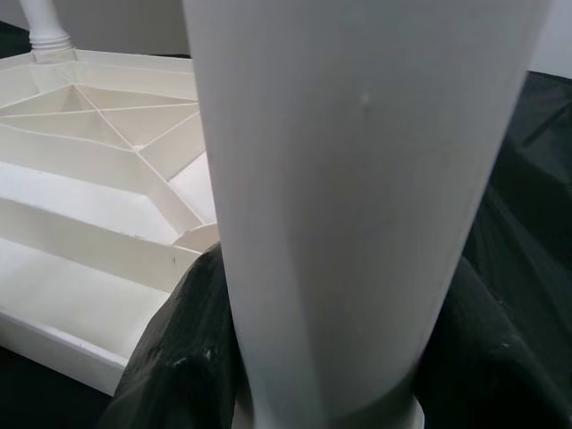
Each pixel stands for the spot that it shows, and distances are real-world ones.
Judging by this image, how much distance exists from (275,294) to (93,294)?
0.166m

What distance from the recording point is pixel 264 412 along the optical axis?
6.5 cm

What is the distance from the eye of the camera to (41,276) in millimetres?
196

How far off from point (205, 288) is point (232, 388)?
0.057ft

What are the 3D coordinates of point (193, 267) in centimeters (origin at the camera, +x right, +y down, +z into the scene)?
(-1.8, 1.1, 6.9)

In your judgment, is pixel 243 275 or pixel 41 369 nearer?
pixel 243 275

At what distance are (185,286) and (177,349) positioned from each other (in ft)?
0.041

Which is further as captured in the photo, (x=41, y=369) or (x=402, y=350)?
(x=41, y=369)

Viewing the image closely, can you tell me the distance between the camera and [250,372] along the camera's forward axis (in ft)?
0.207

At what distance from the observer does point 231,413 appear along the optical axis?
6.0 cm

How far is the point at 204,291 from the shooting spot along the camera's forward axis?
0.063 meters

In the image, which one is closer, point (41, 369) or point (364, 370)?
point (364, 370)

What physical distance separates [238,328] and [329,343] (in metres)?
0.016

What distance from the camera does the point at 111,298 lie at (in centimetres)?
18.3

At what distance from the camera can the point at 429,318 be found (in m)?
0.057

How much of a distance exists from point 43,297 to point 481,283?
0.203m

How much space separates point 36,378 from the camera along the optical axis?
158mm

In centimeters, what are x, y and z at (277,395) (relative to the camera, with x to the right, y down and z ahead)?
(-0.1, 3.2, 6.2)

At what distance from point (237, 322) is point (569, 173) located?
0.408 m

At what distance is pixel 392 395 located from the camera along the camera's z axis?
61 millimetres

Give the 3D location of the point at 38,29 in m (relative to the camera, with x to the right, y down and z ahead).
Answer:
(-0.277, -0.202, 0.406)
